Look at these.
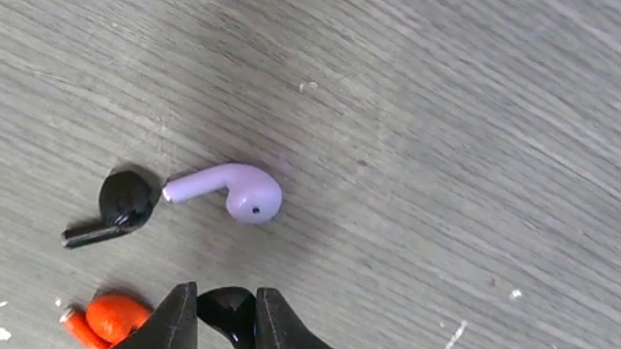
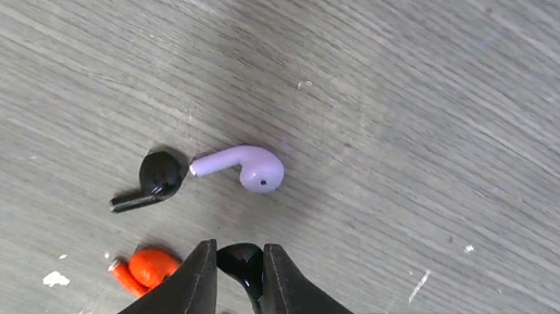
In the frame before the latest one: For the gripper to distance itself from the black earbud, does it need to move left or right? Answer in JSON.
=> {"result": "right"}
